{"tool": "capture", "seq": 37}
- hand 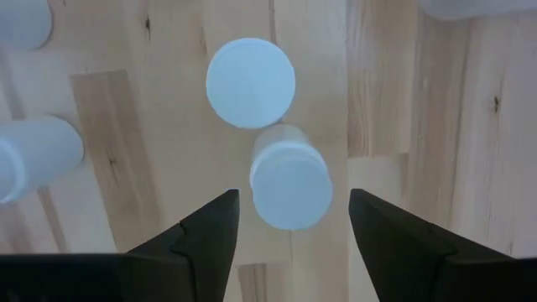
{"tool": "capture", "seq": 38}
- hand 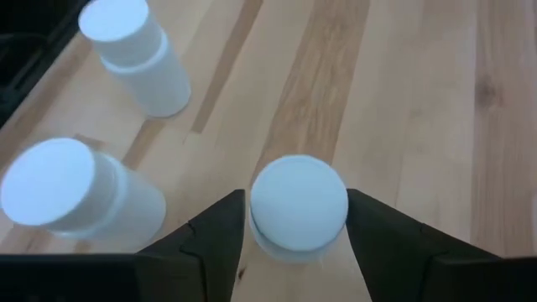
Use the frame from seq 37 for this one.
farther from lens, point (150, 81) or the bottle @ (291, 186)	Point (150, 81)
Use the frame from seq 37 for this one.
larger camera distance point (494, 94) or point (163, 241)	Point (494, 94)
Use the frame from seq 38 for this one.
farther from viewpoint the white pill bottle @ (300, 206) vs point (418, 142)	Point (418, 142)
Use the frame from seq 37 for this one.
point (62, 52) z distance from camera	0.168 m
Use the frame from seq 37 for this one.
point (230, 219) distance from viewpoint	0.089 m
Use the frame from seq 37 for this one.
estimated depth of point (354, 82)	0.177 m
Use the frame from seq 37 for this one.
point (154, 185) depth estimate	0.193 m
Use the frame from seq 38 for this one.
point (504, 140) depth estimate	0.180 m
